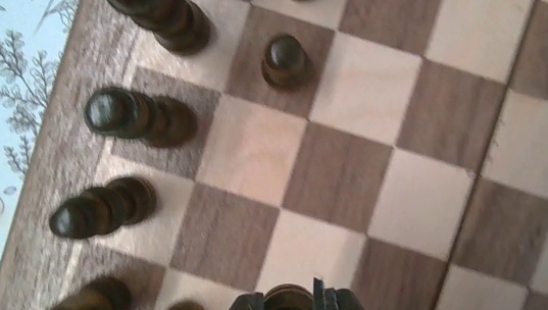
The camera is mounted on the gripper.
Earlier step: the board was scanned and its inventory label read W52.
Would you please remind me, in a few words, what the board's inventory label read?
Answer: It read W52
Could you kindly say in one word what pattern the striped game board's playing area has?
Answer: Checkered
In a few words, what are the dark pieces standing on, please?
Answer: A wooden chessboard
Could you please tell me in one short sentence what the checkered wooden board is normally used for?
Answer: It is normally used for playing chess.
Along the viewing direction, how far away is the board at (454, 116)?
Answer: 14.3 cm.
